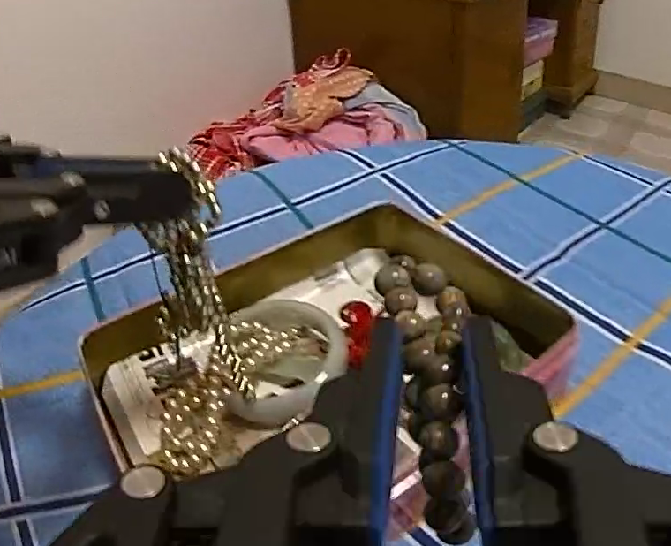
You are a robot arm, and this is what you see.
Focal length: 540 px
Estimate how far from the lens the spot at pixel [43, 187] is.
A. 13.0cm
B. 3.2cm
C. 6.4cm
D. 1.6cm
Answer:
A.
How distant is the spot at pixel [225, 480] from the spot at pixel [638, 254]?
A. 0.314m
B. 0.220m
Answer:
A.
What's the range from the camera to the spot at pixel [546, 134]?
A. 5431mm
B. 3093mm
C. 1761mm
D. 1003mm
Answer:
C.
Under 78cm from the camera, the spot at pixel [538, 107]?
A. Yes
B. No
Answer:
B.
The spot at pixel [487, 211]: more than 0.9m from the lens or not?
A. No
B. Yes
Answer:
A.
